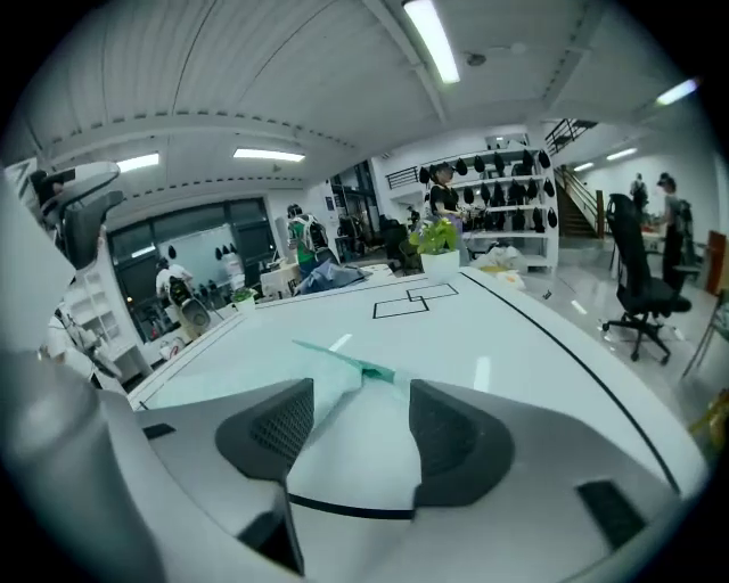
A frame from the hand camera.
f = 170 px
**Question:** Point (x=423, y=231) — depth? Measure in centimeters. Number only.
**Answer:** 34.5

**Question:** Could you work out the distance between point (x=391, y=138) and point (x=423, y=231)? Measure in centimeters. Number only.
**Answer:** 375.7

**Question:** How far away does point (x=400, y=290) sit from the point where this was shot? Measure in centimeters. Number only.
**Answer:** 37.6

